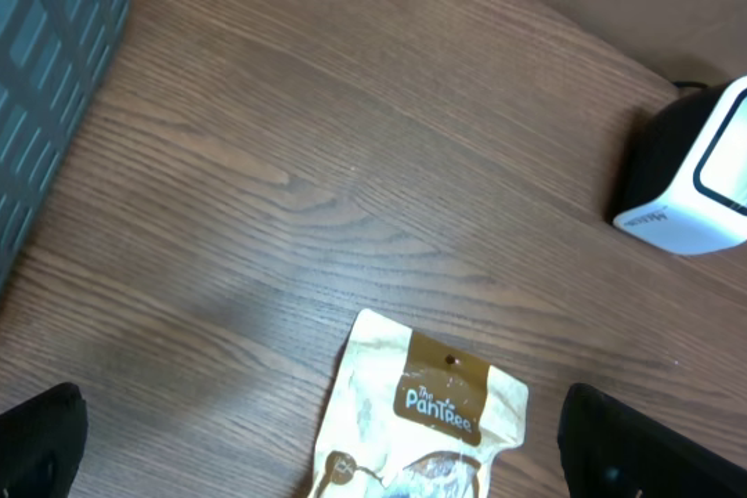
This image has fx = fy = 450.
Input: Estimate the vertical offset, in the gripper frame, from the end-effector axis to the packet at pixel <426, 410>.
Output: It's 16.8 centimetres down.
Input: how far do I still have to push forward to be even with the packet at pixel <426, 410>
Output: Close to 16.4 centimetres.
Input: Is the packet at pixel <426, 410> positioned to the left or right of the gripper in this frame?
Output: For the packet at pixel <426, 410>, it's right.
